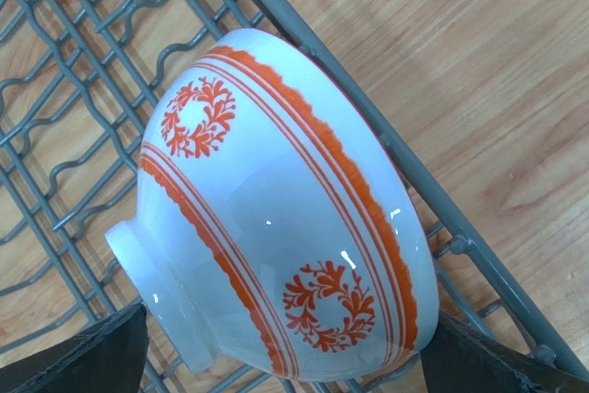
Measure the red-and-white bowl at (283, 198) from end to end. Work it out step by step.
Physical span ≈ 9.3 cm
Edge pixels: (173, 82), (359, 376)
Apparent span = sqrt((359 - 173)^2 + (376 - 82)^2) = 348 px
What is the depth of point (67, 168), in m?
0.258
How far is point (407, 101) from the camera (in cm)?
19.9
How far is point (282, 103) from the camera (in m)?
0.107
